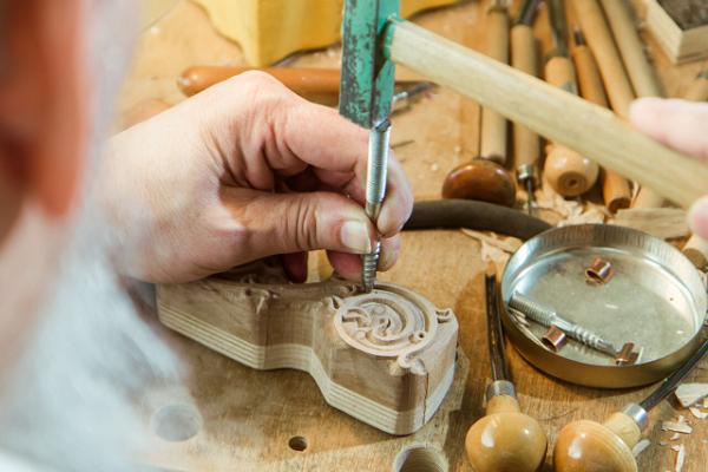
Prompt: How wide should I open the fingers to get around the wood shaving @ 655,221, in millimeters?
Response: 12

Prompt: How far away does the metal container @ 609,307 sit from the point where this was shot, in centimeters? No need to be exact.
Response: 62

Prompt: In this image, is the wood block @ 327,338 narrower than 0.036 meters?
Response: No

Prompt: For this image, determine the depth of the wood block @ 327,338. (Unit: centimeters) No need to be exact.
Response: 57

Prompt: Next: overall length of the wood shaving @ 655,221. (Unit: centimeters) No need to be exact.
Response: 3

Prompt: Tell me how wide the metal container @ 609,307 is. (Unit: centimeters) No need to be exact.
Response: 9

